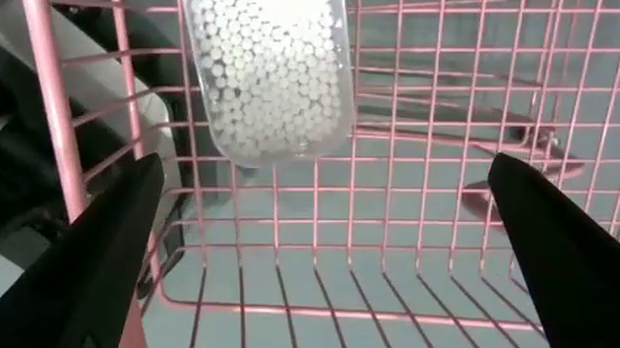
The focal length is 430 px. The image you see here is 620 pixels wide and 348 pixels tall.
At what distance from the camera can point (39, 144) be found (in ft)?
2.298

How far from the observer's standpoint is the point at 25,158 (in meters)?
0.702

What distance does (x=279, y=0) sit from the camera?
0.208 m

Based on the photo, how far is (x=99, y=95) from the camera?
2.141ft

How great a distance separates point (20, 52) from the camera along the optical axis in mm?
611

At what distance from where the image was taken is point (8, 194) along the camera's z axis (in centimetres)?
73.3
